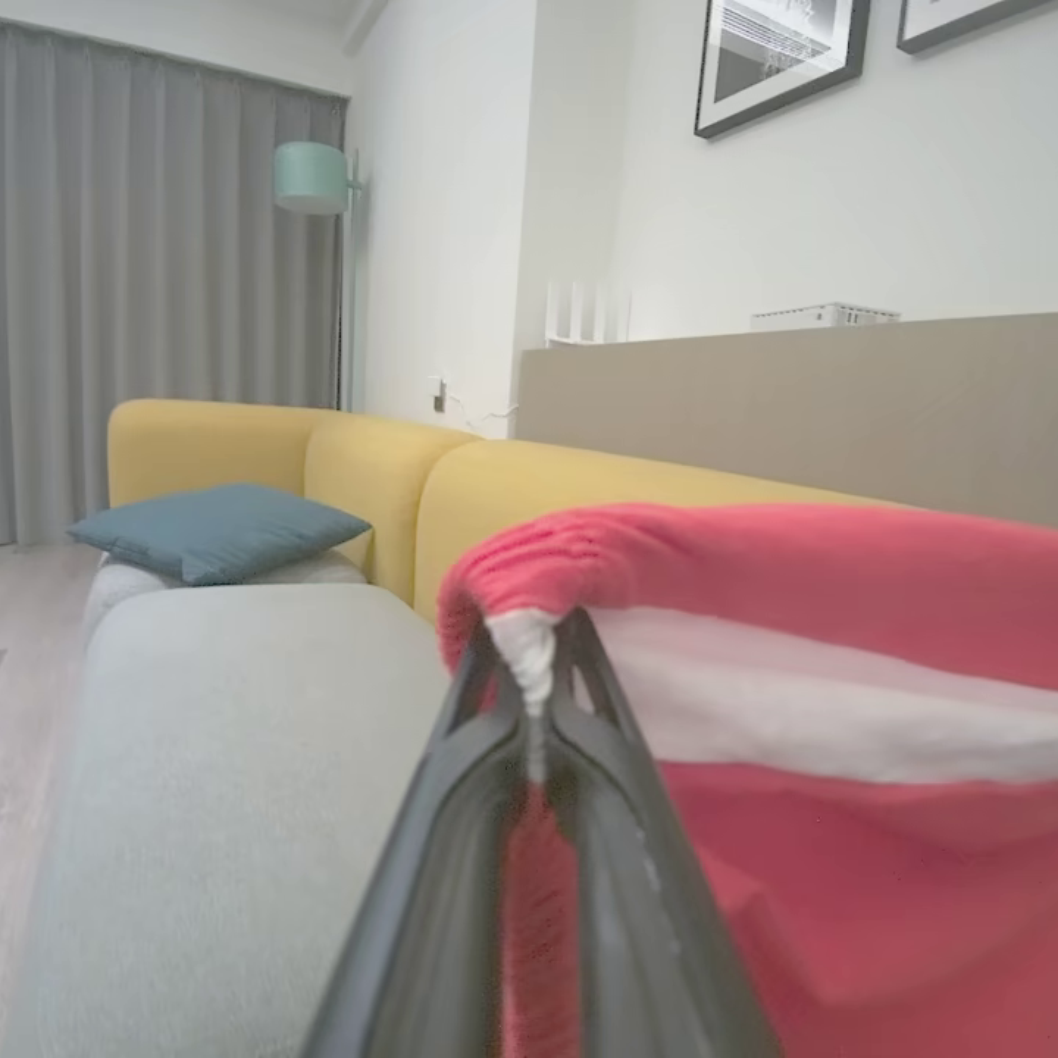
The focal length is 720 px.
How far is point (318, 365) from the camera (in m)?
3.48
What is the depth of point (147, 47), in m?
2.86
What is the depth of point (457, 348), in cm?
213.8
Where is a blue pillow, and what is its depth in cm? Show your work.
Pixel: (218, 534)
Opposite edges: (110, 554), (350, 514)
Size in pixels = sqrt((350 - 110)^2 + (554 - 514)^2) = 243 px
Actual size: about 50.8 cm
Distance from the camera = focal length * actual size / size in pixels = 720 * 50.8 / 243 = 150.5 cm
